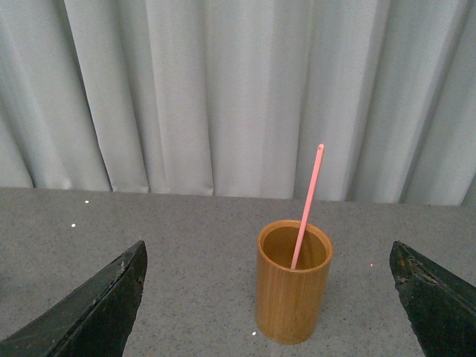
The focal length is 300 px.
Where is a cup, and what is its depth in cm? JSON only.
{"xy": [290, 294], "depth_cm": 31.1}
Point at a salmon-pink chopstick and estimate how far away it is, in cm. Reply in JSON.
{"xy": [320, 154], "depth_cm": 33.8}
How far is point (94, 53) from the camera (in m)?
0.48
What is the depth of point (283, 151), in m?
0.58
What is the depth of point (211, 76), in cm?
54.1
